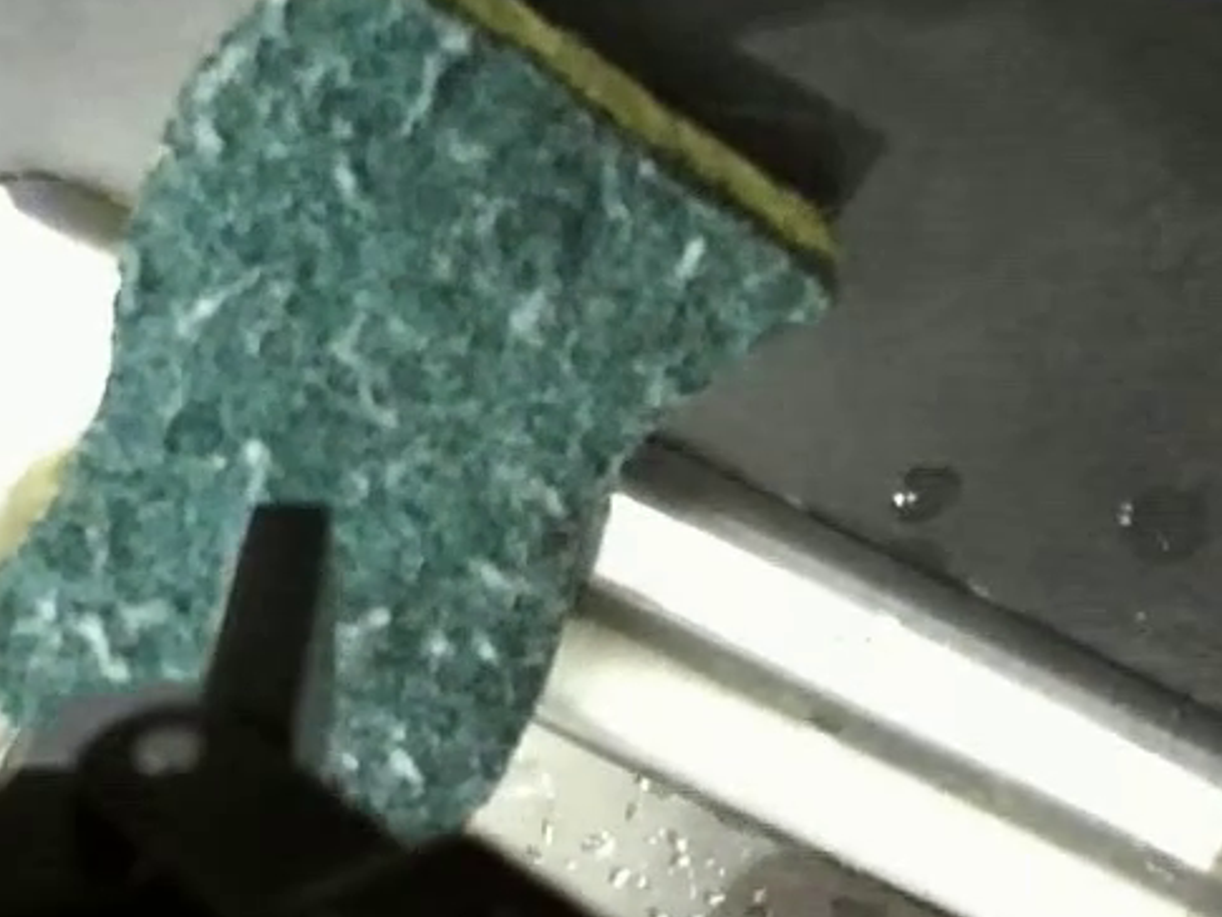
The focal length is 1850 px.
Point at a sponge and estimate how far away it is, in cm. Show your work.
Pixel: (462, 255)
Endpoints: (124, 264), (582, 581)
Apparent size = √((582 − 124)² + (581 − 264)²) = 557 px
Real size ≈ 6.5 cm
Depth = focal length × real size ÷ apparent size = 1850 × 6.5 ÷ 557 = 21.6 cm
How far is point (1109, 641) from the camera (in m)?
0.25
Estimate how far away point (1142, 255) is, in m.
0.23
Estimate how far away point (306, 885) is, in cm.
9.7
